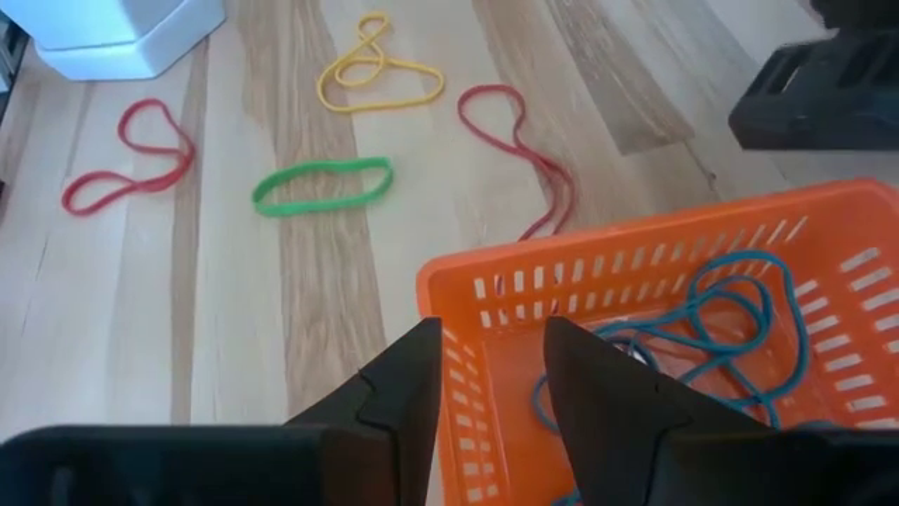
Input: Measure the sideways offset of the basket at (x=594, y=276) from the jaws.
1: 42mm to the right 2: 42mm to the left
Output: 1
Input: I need the approach-axis distance from the fingertips to the basket.
1: 114mm 2: 29mm 3: 58mm
Output: 3
